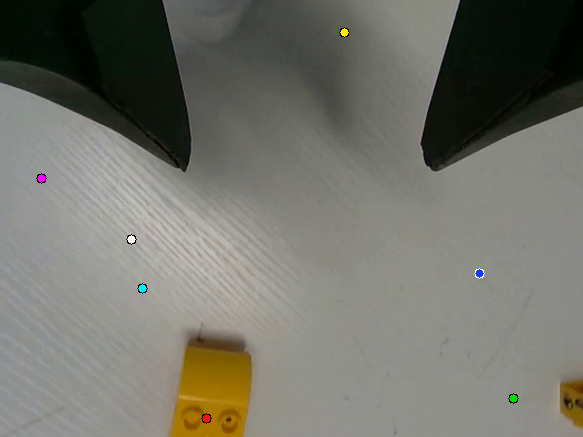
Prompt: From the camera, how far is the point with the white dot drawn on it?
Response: about 215 millimetres

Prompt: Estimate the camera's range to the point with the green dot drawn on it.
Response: about 266 millimetres

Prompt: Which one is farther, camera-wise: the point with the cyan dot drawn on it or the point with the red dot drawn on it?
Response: the point with the cyan dot drawn on it

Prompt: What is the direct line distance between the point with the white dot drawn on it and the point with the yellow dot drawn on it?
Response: about 156 millimetres

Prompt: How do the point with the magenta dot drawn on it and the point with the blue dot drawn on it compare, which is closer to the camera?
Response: the point with the magenta dot drawn on it

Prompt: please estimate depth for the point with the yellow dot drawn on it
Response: about 232 millimetres

